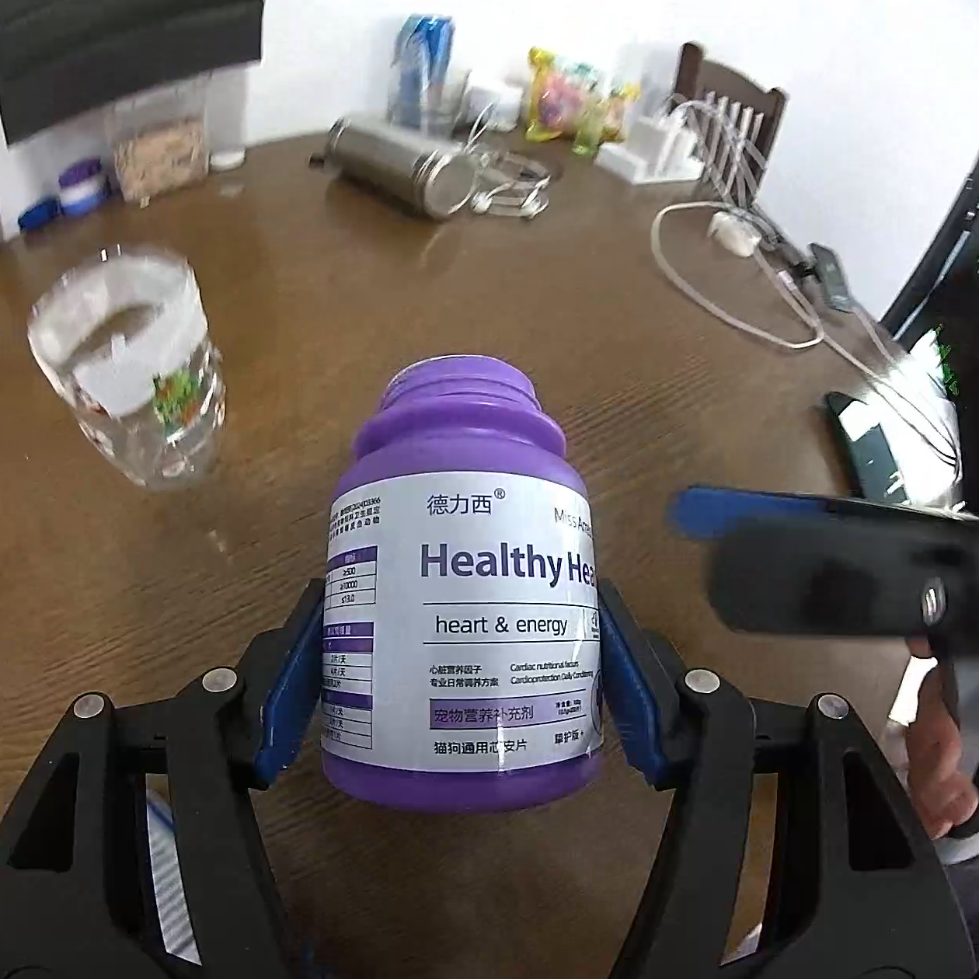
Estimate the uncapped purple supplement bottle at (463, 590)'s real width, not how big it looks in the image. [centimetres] ~5.4 centimetres.
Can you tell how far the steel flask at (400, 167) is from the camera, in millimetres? ~327 millimetres.
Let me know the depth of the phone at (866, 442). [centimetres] ~26.8 centimetres.
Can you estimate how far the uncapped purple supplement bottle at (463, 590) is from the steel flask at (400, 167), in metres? ~0.364 metres.
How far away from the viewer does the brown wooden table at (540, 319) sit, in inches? ~11.6 inches.
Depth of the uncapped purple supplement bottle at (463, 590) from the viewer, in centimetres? ~7.6 centimetres.
